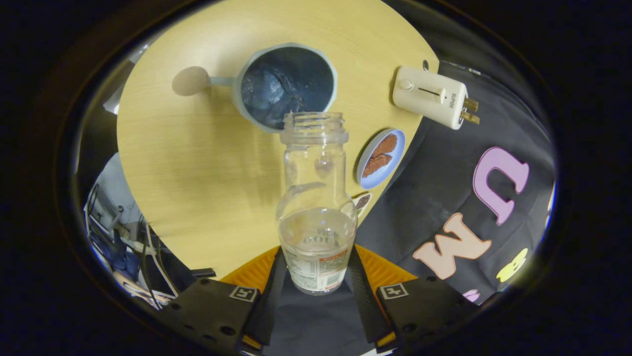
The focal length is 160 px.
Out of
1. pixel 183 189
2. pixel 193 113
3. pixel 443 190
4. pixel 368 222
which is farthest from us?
pixel 368 222

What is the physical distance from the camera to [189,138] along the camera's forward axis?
0.182m

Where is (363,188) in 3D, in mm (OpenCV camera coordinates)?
(140, 33, 467)

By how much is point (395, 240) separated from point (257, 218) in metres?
0.687

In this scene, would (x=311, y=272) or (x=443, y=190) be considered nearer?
(x=311, y=272)

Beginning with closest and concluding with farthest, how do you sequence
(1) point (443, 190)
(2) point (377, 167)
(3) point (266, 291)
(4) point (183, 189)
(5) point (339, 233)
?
(3) point (266, 291)
(5) point (339, 233)
(4) point (183, 189)
(2) point (377, 167)
(1) point (443, 190)

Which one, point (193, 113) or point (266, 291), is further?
point (193, 113)

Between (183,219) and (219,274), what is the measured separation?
362 millimetres

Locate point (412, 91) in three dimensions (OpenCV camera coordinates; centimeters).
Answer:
(21.4, -22.5, 27.1)

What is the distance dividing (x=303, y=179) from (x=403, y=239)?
31.37 inches

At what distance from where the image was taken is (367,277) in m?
0.086

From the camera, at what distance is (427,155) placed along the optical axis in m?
0.612

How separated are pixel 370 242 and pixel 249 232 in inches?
27.20

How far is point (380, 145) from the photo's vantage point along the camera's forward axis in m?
0.403

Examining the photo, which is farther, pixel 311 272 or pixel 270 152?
pixel 270 152

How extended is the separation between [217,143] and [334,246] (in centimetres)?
23.0

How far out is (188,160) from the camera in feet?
0.655

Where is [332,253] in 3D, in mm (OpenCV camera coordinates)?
(11, 58, 99)

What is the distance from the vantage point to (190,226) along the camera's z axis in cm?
26.5

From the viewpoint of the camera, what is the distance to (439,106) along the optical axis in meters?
0.233

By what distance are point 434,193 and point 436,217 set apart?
0.407 feet

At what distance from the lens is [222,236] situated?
32.7 centimetres

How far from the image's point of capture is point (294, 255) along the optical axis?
0.104 metres
